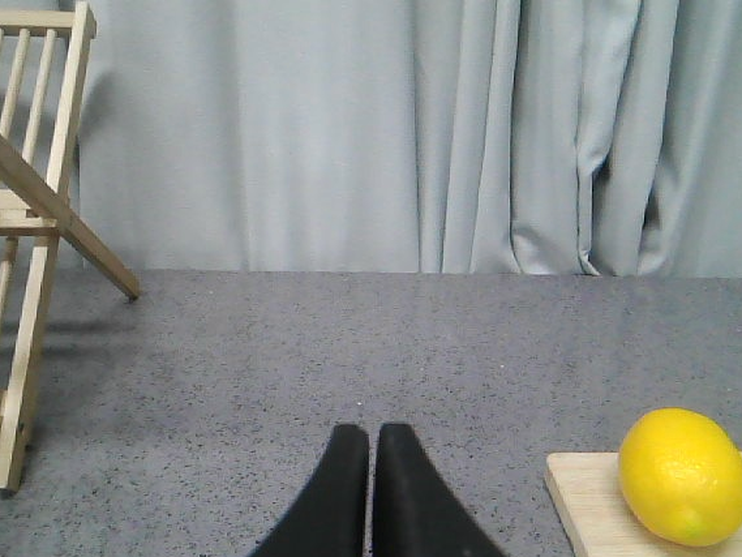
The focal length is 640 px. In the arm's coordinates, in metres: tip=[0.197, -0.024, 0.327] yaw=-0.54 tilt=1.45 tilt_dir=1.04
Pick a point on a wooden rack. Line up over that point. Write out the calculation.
Wooden rack: pixel (13, 249)
Going straight down, the gripper lands: below the image
Gap right in the image ≈ -0.258 m
Gap up in the image ≈ 0.348 m
Image right, in the arm's axes = (cos(yaw), sin(yaw)) = (cos(-0.54), sin(-0.54)) = (0.858, -0.514)
Image up, in the arm's axes = (-sin(yaw), cos(yaw)) = (0.514, 0.858)
Move = gap right × image right + gap up × image up = -0.258 × (0.858, -0.514) + 0.348 × (0.514, 0.858) = (-0.042, 0.431) m
Target = tip + move = (0.197, -0.024) + (-0.042, 0.431) = (0.155, 0.407) m
Distance to move = √((-0.042)² + 0.431²) = 0.433 m
Lined up before moving (within 0.02 m)? 0.433 ≥ 0.02, so no
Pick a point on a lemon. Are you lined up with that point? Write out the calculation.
Lemon: pixel (685, 475)
Going straight down, the gripper lands: below the image
Gap right in the image ≈ 0.171 m
Gap up in the image ≈ 0.171 m
Image right, in the arm's axes = (cos(yaw), sin(yaw)) = (cos(-0.54), sin(-0.54)) = (0.858, -0.514)
Image up, in the arm's axes = (-sin(yaw), cos(yaw)) = (0.514, 0.858)
Move = gap right × image right + gap up × image up = 0.171 × (0.858, -0.514) + 0.171 × (0.514, 0.858) = (0.235, 0.059) m
Target = tip + move = (0.197, -0.024) + (0.235, 0.059) = (0.432, 0.035) m
Distance to move = √(0.235² + 0.059²) = 0.242 m
Lined up (within 0.02 m)? 0.242 ≥ 0.02, so no
